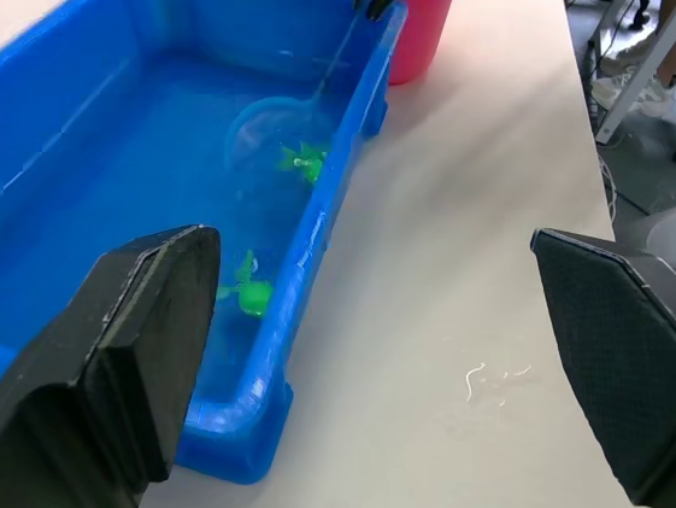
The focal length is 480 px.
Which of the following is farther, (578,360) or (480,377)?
(480,377)

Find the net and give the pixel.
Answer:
[280,132]

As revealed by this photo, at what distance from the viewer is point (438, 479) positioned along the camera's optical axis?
0.671ft

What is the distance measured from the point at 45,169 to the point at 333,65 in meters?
0.20

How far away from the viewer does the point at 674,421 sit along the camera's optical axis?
5.8 centimetres

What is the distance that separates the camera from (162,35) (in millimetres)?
342

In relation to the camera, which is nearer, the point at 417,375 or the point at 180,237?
the point at 180,237

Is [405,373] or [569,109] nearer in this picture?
[405,373]

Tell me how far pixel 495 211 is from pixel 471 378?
0.420ft

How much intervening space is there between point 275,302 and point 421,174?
0.19 meters

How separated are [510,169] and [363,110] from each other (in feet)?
0.48

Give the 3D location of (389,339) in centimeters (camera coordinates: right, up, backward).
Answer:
(2.7, -4.5, -24.6)

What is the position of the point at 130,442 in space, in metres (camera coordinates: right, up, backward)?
(-0.028, -0.025, -0.063)

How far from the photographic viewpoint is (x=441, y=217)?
12.18 inches

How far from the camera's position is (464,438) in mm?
217

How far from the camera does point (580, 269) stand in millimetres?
80

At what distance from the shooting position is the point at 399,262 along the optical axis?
0.28 meters

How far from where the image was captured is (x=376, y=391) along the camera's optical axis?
228mm
